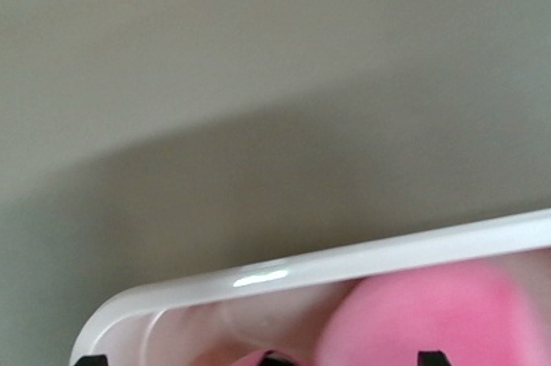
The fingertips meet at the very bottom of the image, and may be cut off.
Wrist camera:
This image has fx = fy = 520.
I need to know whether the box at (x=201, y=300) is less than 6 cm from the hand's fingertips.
No
